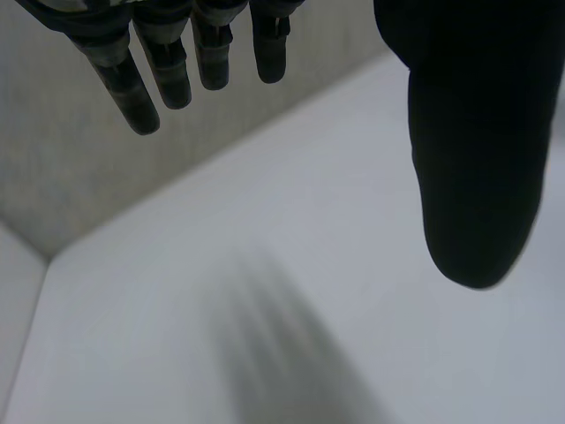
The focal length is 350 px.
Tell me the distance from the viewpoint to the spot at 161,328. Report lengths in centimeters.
40.8

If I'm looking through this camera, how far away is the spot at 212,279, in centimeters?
43.2

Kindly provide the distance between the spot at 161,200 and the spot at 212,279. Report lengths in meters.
0.305

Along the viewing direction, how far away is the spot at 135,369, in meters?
0.379

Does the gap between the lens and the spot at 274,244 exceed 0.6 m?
no

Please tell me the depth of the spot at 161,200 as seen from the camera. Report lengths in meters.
0.674

